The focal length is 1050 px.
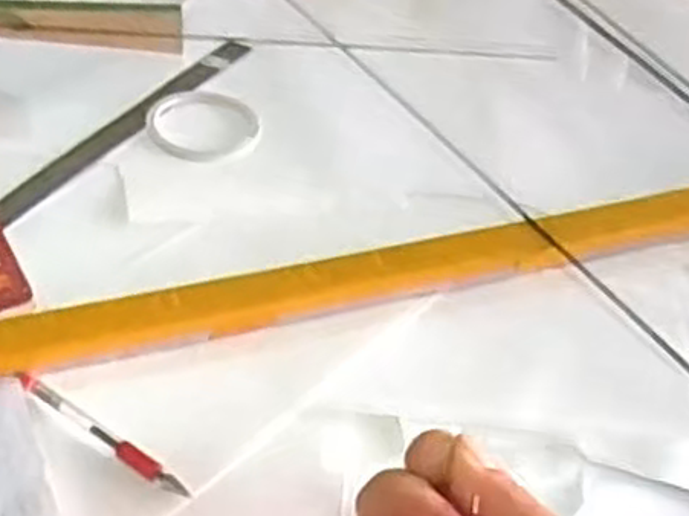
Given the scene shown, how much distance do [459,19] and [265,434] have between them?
0.574 m

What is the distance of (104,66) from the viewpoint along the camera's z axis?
0.906 metres

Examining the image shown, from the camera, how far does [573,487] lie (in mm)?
595

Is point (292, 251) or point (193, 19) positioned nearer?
point (292, 251)

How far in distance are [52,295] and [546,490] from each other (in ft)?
1.081

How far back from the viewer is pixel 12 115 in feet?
2.731

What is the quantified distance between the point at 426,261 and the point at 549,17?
434mm

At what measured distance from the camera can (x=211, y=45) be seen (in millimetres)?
961

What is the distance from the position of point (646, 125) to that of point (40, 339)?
0.549 metres

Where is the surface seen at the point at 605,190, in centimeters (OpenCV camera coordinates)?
(20.3, -5.3, 82.5)

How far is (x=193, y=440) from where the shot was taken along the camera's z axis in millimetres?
593

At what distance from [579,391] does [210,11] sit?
535 mm

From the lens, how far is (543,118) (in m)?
0.892

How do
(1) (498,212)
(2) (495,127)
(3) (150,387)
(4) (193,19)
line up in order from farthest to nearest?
(4) (193,19) → (2) (495,127) → (1) (498,212) → (3) (150,387)

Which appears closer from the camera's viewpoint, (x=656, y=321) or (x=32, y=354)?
(x=32, y=354)

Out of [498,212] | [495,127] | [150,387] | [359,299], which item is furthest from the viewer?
[495,127]

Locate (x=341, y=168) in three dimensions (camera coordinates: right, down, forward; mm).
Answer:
(-3, -69, 819)

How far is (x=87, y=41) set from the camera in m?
0.930

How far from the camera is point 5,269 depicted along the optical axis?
686 mm

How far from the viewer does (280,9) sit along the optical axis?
1.005 m

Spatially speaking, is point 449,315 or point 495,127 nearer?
point 449,315

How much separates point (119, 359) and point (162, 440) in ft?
0.232

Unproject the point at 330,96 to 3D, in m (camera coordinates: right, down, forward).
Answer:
(-0.012, -0.136, 0.887)
